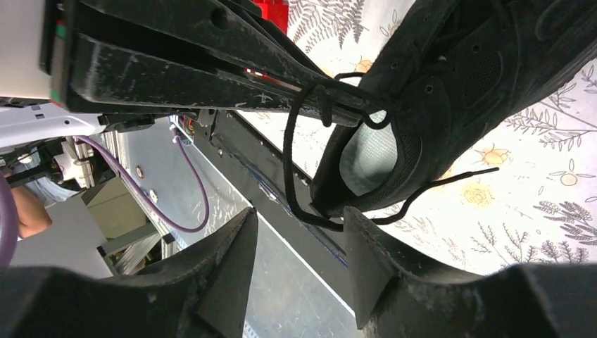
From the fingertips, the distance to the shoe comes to 12.5 centimeters.
